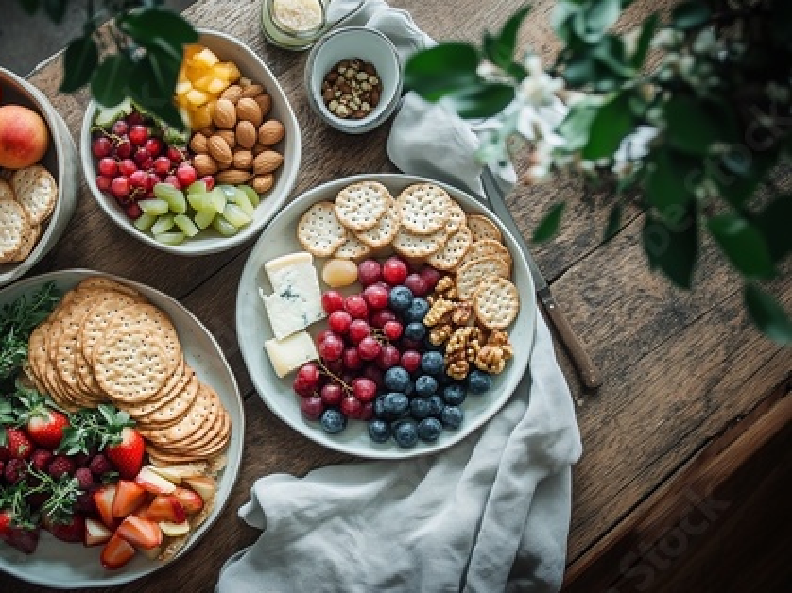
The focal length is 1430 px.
Prompt: At what distance from the camera does the white bowl located at (x=267, y=199) appear in feet?
Response: 4.0 ft

Prompt: What is the maximum extent of the silver knife located at (x=543, y=289) in feet?
Response: 0.7 ft

Prompt: What would you say the width of the grapes and berries bowl located at (x=384, y=314) is in feet?
Response: 0.8 ft

Prompt: How far into the scene is the grapes and berries bowl located at (x=384, y=314), counting from the camera in feet?
Response: 4.0 ft

